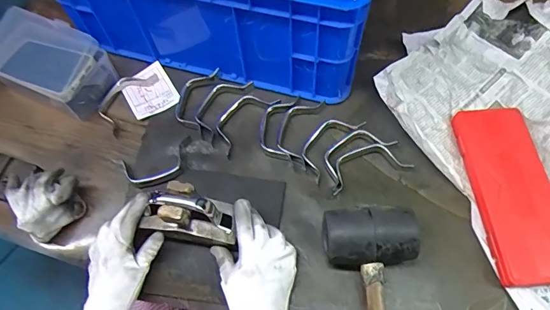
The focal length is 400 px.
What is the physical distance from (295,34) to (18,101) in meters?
0.465

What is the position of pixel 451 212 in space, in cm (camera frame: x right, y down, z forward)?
(25.0, 8.1, 57.4)

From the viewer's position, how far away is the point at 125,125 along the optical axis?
0.651 m

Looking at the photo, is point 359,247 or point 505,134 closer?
point 359,247

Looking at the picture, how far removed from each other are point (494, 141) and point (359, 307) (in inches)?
12.05

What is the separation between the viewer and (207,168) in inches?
24.11

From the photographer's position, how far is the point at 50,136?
2.113 feet

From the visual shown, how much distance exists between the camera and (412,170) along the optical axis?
0.598 m

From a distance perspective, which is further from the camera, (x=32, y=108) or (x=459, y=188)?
(x=32, y=108)

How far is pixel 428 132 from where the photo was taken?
0.617m

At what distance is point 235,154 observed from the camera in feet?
2.021

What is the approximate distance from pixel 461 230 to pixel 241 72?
1.371 ft

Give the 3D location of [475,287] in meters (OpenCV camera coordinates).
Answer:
(0.256, 0.169, 0.517)

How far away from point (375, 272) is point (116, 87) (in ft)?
1.571

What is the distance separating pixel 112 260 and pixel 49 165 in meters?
0.208

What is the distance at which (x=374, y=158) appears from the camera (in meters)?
0.610

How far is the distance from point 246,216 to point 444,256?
0.265m

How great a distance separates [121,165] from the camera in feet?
2.018

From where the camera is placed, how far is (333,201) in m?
0.585

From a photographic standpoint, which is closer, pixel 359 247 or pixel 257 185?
pixel 359 247

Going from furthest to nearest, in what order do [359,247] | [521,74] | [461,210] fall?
[521,74] → [461,210] → [359,247]

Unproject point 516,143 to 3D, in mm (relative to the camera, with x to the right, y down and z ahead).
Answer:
(344, -17, 577)

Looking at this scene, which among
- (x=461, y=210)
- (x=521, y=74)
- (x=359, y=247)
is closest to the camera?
(x=359, y=247)
